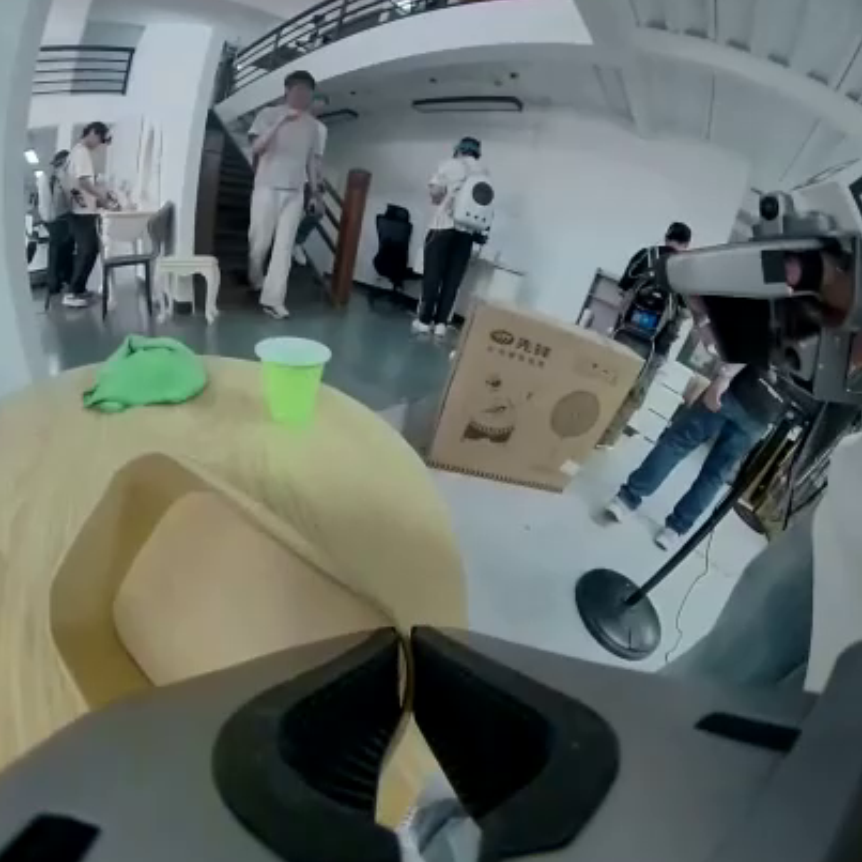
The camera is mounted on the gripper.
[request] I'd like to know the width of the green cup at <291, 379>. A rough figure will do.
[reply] 6 cm.
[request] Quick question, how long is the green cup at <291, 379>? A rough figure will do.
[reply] 10 cm.
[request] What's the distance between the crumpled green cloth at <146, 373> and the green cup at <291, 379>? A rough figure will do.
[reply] 20 cm.
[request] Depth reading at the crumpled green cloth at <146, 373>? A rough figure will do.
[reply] 32 cm.
